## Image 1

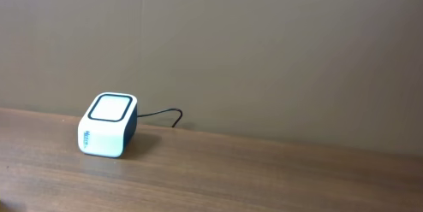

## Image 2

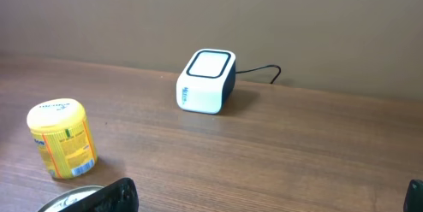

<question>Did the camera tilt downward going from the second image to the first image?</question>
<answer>no</answer>
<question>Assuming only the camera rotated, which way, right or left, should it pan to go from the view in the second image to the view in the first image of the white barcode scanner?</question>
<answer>right</answer>
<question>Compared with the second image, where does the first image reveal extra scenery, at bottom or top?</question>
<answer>top</answer>
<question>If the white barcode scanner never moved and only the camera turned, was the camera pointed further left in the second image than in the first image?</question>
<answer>yes</answer>
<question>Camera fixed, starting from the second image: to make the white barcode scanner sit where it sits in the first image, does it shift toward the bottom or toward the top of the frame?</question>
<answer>toward the bottom</answer>
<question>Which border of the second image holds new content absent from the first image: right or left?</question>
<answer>left</answer>
